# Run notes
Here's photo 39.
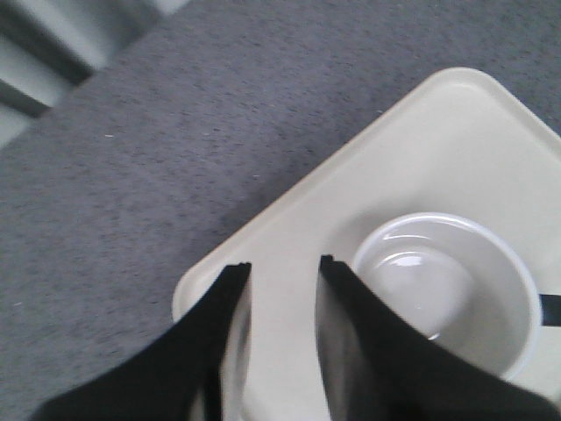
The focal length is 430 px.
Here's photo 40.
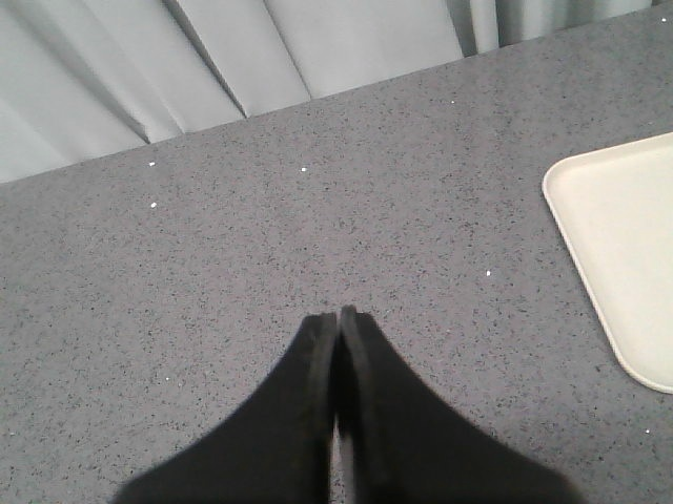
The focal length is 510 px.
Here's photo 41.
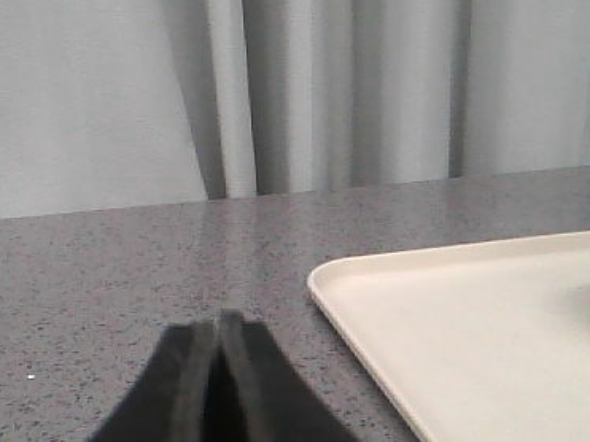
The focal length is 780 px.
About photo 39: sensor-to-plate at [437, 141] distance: 33 centimeters
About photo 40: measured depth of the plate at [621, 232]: 42 centimeters
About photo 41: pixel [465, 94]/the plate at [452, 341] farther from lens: pixel [465, 94]
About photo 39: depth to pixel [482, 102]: 33 centimeters
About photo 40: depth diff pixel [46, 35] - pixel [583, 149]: 9 centimeters
